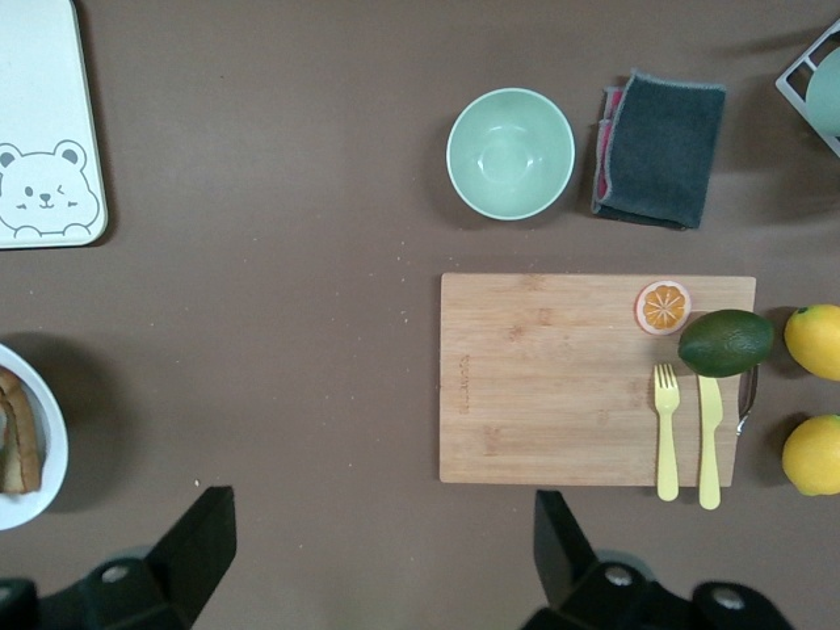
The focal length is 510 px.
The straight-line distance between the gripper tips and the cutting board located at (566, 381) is 42.2 cm.
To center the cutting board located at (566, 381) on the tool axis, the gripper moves 17.0 cm to the right and 5.5 cm down.
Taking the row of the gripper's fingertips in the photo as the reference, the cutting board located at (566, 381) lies above it.
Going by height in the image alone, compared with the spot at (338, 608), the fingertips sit higher.
